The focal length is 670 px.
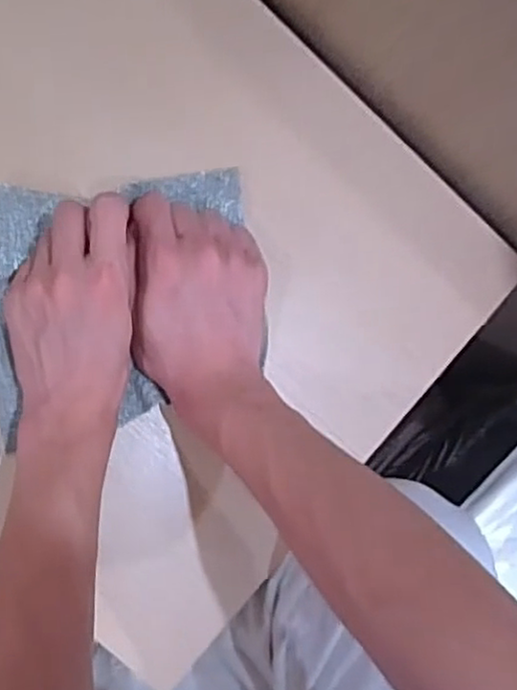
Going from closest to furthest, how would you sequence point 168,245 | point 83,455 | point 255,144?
point 83,455 → point 168,245 → point 255,144

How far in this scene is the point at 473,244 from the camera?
530 millimetres

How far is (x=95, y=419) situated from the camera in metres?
0.394

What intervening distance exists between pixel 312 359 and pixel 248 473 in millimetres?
149

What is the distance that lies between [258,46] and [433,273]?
0.655 ft

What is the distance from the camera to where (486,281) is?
0.534m

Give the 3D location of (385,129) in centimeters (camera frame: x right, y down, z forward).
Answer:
(8.1, -14.6, 52.1)

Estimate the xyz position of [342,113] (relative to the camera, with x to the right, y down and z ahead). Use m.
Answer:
(0.051, -0.156, 0.512)

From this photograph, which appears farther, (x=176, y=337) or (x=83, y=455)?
(x=176, y=337)

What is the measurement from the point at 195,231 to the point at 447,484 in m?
0.282

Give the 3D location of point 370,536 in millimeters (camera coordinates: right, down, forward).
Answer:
(49, 88, 315)

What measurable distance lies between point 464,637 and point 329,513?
0.084 meters

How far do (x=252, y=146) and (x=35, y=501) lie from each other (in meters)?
0.294

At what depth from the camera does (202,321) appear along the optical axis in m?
0.420

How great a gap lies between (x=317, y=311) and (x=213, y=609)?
22.3cm

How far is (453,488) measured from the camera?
1.794ft

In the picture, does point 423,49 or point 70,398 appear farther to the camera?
point 423,49

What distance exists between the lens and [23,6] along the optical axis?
46.8 centimetres

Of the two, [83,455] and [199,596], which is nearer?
[83,455]

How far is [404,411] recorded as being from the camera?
50.8 centimetres

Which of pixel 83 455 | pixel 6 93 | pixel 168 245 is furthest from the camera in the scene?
pixel 6 93

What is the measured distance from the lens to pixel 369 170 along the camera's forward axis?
0.516m

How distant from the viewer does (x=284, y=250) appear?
505 millimetres
